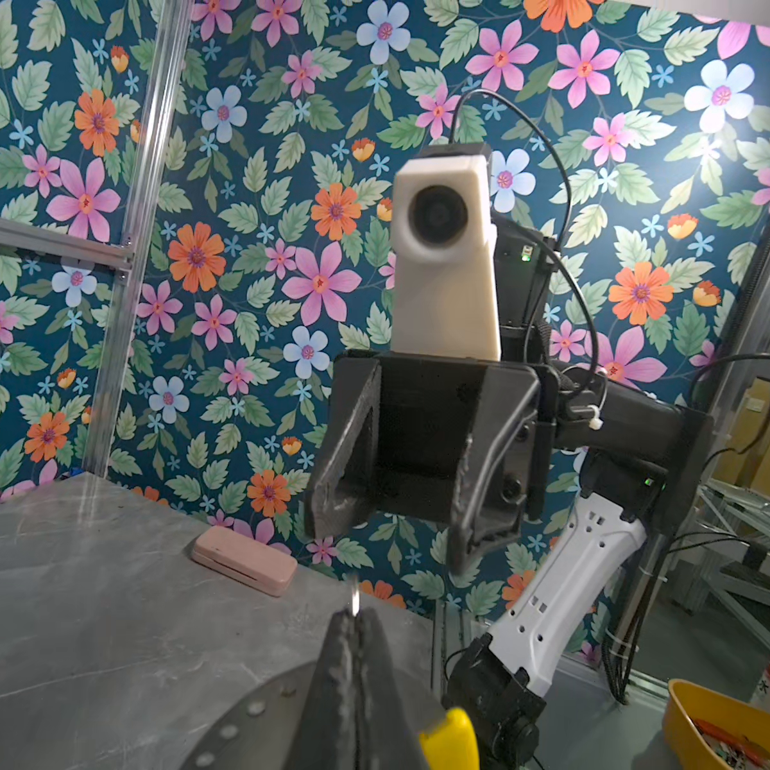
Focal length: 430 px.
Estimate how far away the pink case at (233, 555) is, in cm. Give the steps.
Actual size: about 16.4 cm
Opposite edges: (197, 539), (291, 580)
Size in pixels = sqrt((291 - 197)^2 + (580 - 539)^2) = 103 px
Depth = focal length * actual size / size in pixels = 430 * 16.4 / 103 = 68.5 cm
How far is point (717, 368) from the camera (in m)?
0.637
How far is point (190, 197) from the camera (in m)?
0.800
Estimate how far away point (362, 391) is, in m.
0.186
